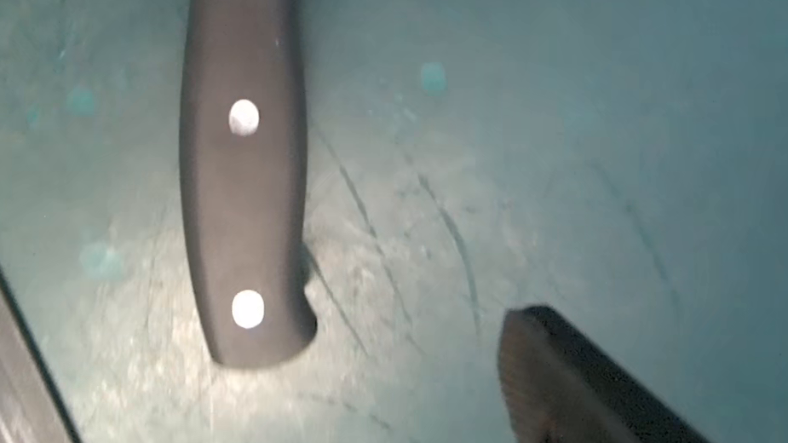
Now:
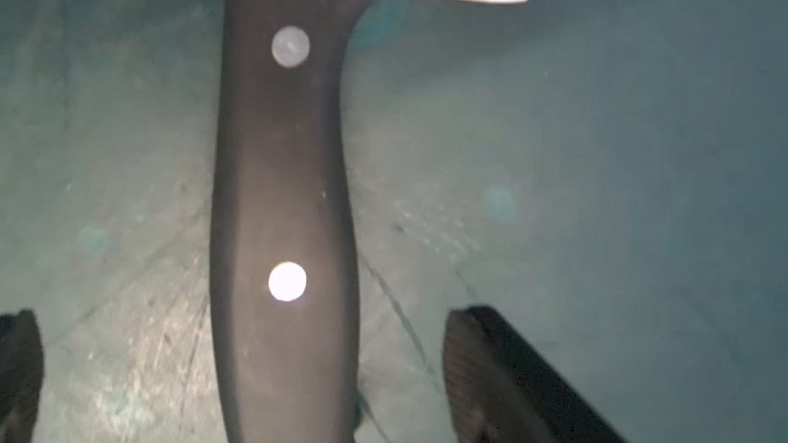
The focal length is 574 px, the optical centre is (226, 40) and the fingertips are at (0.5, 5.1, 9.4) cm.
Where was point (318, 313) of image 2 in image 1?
[269, 149]
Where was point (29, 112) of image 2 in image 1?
out of view
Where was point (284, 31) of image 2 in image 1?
out of view
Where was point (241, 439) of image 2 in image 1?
[200, 261]
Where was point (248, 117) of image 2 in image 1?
out of view
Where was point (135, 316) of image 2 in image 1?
[115, 175]
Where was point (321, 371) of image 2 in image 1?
[270, 201]
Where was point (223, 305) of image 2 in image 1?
[189, 138]
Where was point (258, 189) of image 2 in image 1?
[222, 37]
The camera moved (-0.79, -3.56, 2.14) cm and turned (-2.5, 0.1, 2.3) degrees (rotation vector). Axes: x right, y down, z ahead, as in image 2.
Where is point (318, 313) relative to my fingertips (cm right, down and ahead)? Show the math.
Match in image 1: (269, 149)
Lens distortion: small
Without the rotation = (269, 149) rotated by (2.5, -0.1, -2.3) degrees = (271, 121)
Shift in y = 121 - 313 = -192 px
Pixels from centre = 121 - 40 = 81 px
Depth = (focal length · move down - pixels from centre · move ahead) / shift = (574 · (-3.56) - 81 · 2.14) / (-192) = (-2043.44 - 173.34) / (-192) = -2216.78 / (-192) = 11.5 cm
Right of the camera ≈ 1.8 cm
Down from the camera ≈ 5.1 cm
Offset = (right, down, depth) - fingertips = (1.8, 5.1, 11.5) - (0.5, 5.1, 9.4) = (1.3, 0.0, 2.1) cm
Between the fingers? no
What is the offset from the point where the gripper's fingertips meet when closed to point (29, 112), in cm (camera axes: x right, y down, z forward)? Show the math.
Match in image 1: out of view, so can't triangulate
Depth by eye ≈ 13.8 cm
Right of the camera = (x - centre x) · depth / focal length = (29 - 226) · 13.8 / 574 = -4.7 cm
Down from the camera = (y - centre y) · depth / focal length = (112 - 40) · 13.8 / 574 = 1.7 cm
Offset = (right, down, depth) - fingertips = (-4.7, 1.7, 13.8) - (0.5, 5.1, 9.4) = (-5.2, -3.4, 4.4) cm
Between the fingers? no
